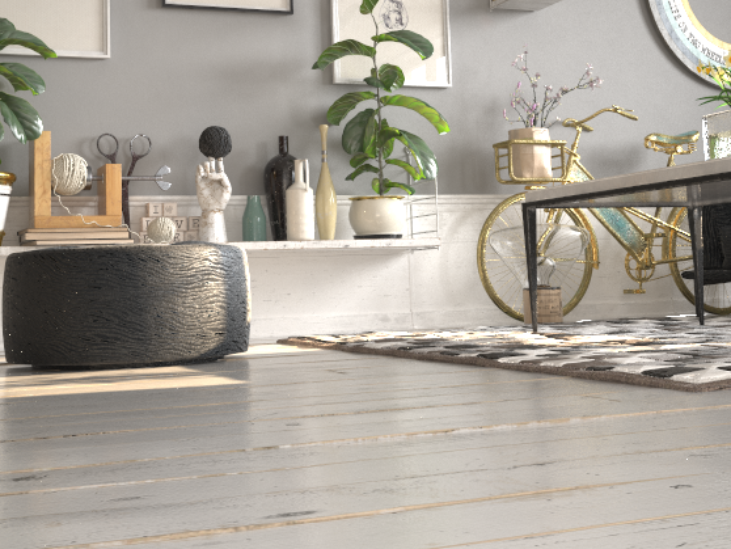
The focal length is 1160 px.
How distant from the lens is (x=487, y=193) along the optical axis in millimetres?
5359

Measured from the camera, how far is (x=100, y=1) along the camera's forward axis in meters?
4.68

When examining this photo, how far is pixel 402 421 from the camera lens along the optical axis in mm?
1799

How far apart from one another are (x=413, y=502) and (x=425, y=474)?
0.18 metres

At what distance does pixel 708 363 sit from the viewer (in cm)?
234

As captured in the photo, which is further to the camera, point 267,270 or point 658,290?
point 658,290

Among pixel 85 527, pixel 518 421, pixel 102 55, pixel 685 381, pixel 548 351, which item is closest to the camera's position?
pixel 85 527

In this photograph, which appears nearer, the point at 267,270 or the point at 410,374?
the point at 410,374

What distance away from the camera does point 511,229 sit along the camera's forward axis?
191 inches

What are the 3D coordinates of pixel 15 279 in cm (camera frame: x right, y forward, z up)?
(-99, 332, -1)

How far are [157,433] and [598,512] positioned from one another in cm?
87

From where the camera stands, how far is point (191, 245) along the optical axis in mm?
3308

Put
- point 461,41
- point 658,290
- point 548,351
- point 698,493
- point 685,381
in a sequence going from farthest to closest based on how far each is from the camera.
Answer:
point 658,290
point 461,41
point 548,351
point 685,381
point 698,493

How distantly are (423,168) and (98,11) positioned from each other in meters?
1.48

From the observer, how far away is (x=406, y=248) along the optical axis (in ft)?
16.7

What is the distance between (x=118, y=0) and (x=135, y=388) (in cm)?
260

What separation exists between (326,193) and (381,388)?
2.49 metres

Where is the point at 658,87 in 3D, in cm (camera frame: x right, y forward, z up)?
(147, 573, 94)

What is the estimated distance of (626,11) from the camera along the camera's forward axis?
5.68m

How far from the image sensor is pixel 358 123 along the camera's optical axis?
485cm

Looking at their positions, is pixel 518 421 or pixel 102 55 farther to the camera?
pixel 102 55

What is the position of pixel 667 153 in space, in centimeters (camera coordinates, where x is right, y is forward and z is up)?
(146, 556, 58)

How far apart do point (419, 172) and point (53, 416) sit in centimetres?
296
